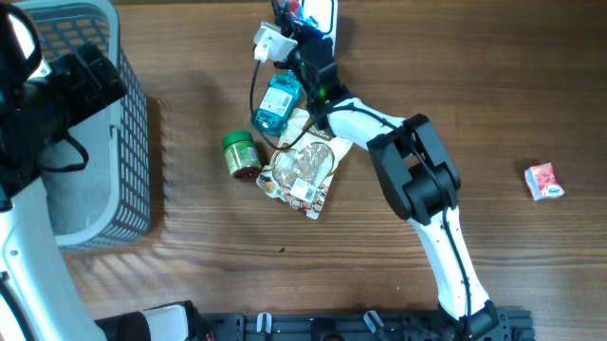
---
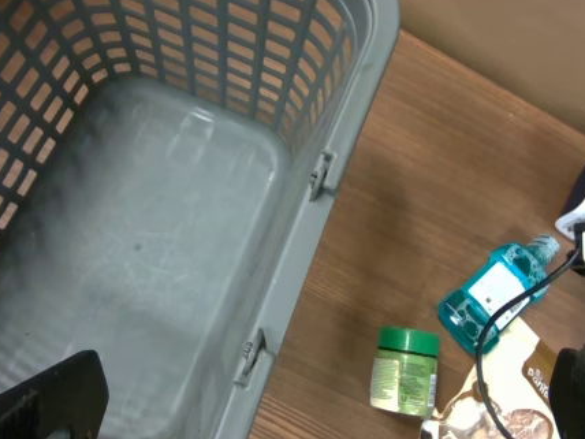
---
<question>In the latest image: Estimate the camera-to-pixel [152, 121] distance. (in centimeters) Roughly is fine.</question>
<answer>53</answer>
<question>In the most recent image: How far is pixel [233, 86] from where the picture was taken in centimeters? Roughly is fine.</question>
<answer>48</answer>
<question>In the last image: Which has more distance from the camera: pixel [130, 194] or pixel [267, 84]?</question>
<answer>pixel [130, 194]</answer>
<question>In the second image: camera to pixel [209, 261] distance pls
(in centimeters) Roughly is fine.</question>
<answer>50</answer>
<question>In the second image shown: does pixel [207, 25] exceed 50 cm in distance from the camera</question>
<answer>no</answer>
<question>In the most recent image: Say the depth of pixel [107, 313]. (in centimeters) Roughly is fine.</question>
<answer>47</answer>
